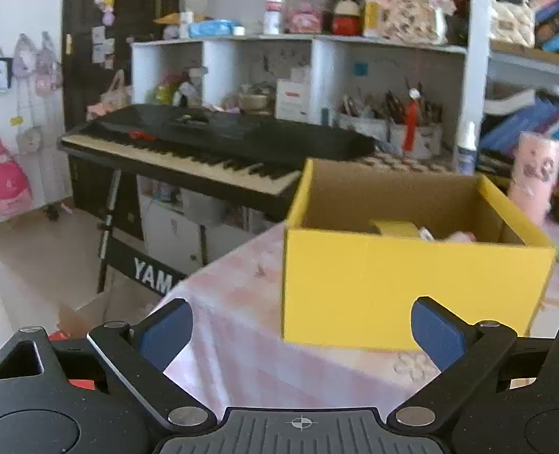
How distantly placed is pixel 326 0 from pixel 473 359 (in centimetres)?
100.4

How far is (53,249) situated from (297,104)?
1.634 m

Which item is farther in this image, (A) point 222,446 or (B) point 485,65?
(B) point 485,65

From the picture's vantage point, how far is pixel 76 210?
7.691 ft

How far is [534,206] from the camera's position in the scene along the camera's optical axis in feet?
1.905

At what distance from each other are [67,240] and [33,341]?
2.248m

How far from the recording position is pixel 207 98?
116.6cm

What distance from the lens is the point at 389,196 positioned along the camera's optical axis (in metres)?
0.482

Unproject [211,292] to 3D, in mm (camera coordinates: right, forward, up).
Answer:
(-74, 416, -72)

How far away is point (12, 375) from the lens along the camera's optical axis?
0.072m

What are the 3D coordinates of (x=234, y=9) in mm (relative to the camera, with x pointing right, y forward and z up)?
(-167, 1190, 753)

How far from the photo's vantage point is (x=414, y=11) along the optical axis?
2.216 ft

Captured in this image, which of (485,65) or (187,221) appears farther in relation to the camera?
(187,221)

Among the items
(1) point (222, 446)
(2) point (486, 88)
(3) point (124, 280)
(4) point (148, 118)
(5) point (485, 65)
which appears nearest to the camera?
(1) point (222, 446)

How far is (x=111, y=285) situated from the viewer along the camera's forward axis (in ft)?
4.359

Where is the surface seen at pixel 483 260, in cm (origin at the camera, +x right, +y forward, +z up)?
(16.2, 27.9, -2.8)

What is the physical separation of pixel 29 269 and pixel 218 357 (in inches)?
69.83

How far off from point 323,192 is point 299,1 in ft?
2.267

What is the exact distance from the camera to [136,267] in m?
1.208

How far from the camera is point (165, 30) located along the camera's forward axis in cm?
126.4

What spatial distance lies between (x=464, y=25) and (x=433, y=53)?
0.258 metres

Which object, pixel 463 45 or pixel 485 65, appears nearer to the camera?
pixel 485 65

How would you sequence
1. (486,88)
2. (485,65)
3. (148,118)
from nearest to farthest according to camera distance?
(485,65)
(486,88)
(148,118)
